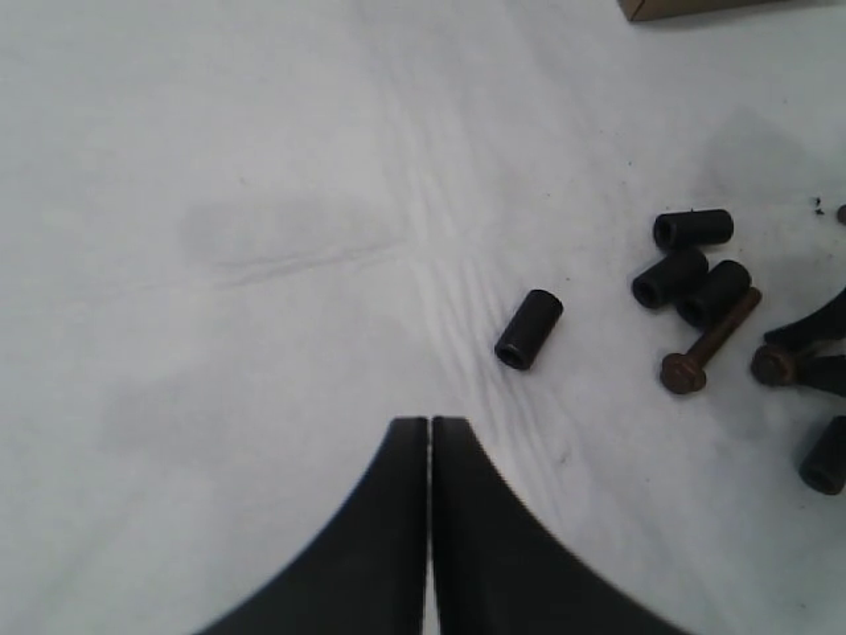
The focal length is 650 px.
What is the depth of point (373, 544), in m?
0.08
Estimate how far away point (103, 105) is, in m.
0.30
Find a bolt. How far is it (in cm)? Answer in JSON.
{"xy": [682, 369], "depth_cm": 28.9}
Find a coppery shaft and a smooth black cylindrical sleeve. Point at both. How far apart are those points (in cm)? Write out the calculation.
Coppery shaft: at (706, 347), depth ≈ 29.6 cm
Smooth black cylindrical sleeve: at (518, 347), depth ≈ 27.5 cm
Offset in the image plane ≈ 8.7 cm
Depth offset = 29.6 - 27.5 = 2.1 cm
Total distance = √(offset in the image plane² + depth offset²) = √(8.7² + 2.1²) = 8.9 cm
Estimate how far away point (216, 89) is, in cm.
31.2
